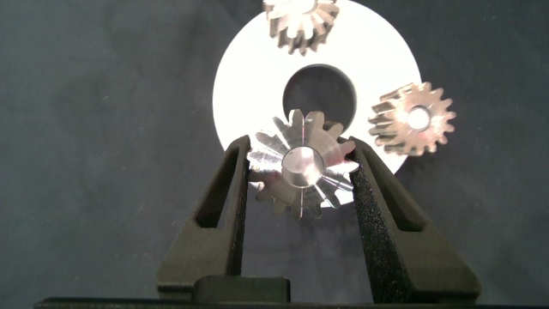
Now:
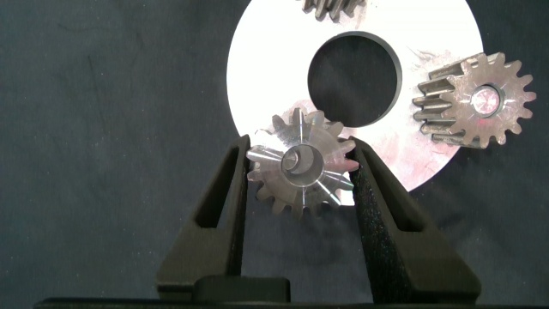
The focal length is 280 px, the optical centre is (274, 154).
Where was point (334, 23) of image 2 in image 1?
[302, 57]
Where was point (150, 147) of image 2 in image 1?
[147, 159]
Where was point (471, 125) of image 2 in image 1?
[410, 137]
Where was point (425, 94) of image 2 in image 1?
[377, 114]
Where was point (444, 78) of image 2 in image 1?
[387, 101]
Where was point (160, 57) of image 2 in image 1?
[158, 84]
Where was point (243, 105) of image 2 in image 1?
[228, 123]
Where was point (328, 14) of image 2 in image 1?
[297, 49]
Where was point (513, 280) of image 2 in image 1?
hidden
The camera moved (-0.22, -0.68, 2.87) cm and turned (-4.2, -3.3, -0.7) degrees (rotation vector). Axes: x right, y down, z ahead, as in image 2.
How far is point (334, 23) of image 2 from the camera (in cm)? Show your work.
Match in image 1: (302, 57)
Lens distortion: small
Without the rotation = (302, 57) rotated by (4.2, 3.3, 0.7) degrees = (321, 33)
Shift in x = 321 - 334 = -13 px
Pixels from centre = 321 - 274 = 47 px
Depth = (focal length * move right - pixels from centre * move ahead) / shift = (280 * (-0.22) - 47 * 2.87) / (-13) = (-61.6 - 134.89) / (-13) = -196.49 / (-13) = 15.1 cm
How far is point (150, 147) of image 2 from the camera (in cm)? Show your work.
Match in image 1: (147, 159)
Lens distortion: small
Without the rotation = (147, 159) rotated by (4.2, 3.3, 0.7) degrees = (166, 137)
Shift in x = 166 - 150 = 16 px
Pixels from centre = 166 - 274 = -108 px
Depth = (focal length * move right - pixels from centre * move ahead) / shift = (280 * (-0.22) - (-108) * 2.87) / 16 = (-61.6 - (-309.96)) / 16 = 248.36 / 16 = 15.5 cm
